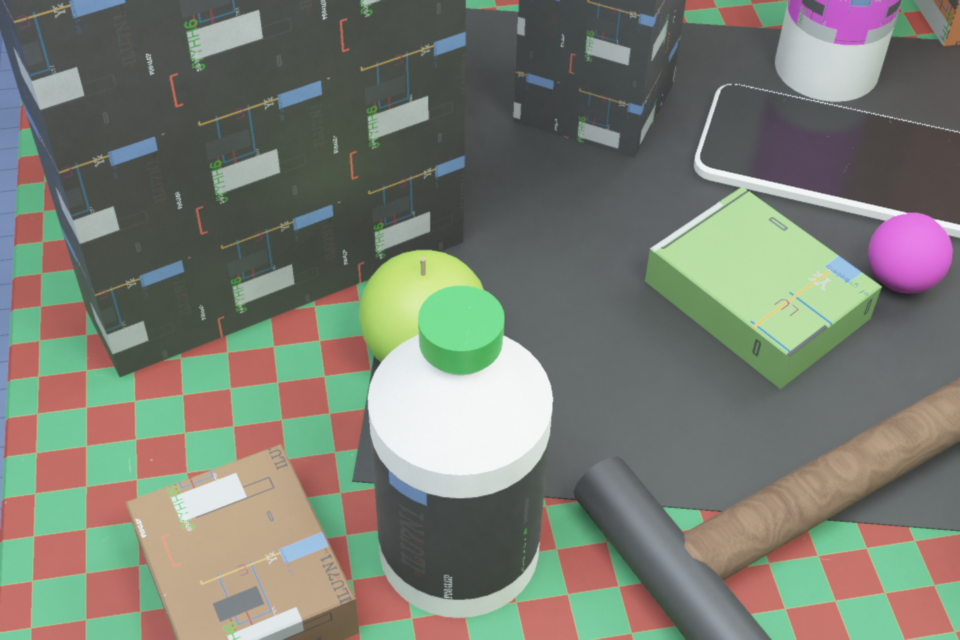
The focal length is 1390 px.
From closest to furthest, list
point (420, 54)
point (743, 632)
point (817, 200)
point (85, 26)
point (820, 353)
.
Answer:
point (85, 26), point (743, 632), point (420, 54), point (820, 353), point (817, 200)

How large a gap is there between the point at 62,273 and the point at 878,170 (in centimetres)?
42.9

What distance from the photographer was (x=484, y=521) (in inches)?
20.62

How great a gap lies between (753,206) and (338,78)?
0.230 meters

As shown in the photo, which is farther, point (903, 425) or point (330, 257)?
point (330, 257)

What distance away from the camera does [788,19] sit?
0.781 m

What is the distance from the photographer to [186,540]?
56.6cm

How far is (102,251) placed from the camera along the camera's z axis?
0.595 metres

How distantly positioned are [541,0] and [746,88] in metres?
0.146

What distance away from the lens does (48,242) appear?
713mm

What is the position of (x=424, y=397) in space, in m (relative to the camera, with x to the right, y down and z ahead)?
(-0.020, 0.027, 0.494)

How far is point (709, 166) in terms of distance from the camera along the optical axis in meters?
0.744

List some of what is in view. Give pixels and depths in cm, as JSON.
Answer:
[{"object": "box", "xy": [761, 285], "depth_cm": 66.6}, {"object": "ball", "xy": [910, 253], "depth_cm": 67.0}]

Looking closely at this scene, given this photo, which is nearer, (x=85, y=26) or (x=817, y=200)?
(x=85, y=26)

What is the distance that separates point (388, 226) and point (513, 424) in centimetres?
20.4

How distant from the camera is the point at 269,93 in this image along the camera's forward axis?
1.904 feet

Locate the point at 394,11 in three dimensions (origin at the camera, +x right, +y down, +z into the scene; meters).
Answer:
(-0.036, -0.129, 0.584)

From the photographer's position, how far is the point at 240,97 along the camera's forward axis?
57.4cm
